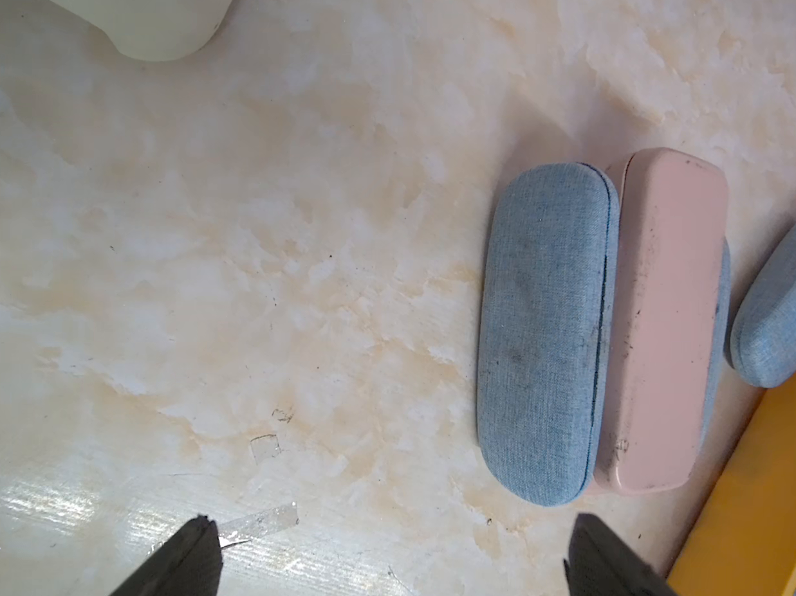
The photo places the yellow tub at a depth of 29cm.
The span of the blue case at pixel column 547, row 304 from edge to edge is 6cm.
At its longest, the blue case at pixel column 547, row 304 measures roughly 15cm.
